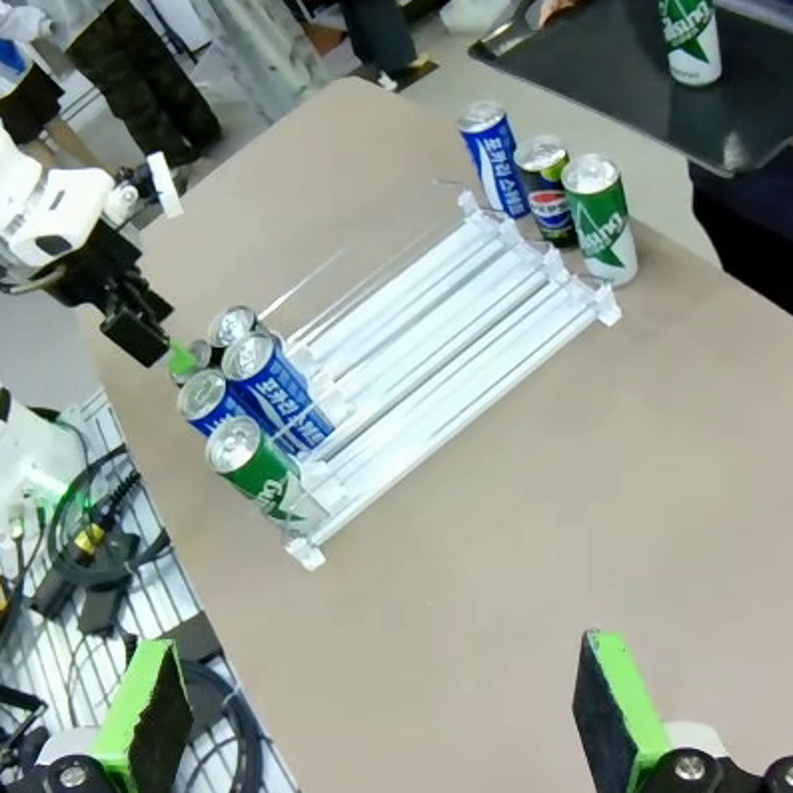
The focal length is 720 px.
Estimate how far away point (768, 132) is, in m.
0.50
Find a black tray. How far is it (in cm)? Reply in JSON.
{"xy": [598, 54], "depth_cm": 62.7}
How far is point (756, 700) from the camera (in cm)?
45.4
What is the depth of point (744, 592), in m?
0.50
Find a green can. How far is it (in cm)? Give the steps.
Location: (242, 454)
Edge pixels: (246, 494), (286, 456)
Span in pixels = sqrt((286 - 246)^2 + (494 - 456)^2) = 55 px
True span ≈ 4.6 cm
Depth = focal length * true span / span in pixels = 720 * 4.6 / 55 = 60.2 cm
